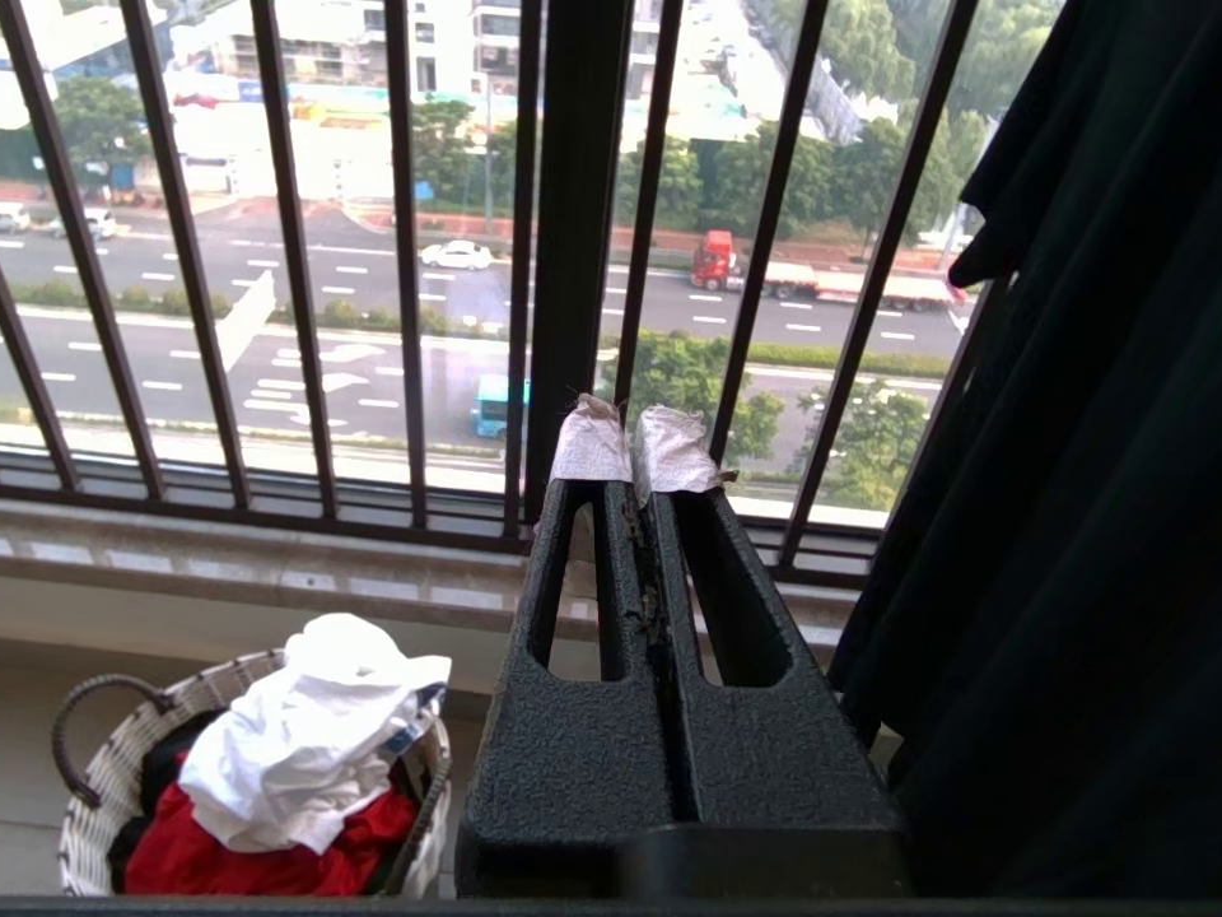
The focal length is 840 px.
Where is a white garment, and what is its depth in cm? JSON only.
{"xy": [285, 768], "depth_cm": 75.8}
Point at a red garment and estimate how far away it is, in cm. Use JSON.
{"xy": [183, 864], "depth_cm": 79.8}
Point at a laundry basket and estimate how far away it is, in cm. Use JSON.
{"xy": [105, 791], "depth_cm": 87.4}
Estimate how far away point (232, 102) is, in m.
0.87
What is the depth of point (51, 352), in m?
1.11
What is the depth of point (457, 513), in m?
1.20
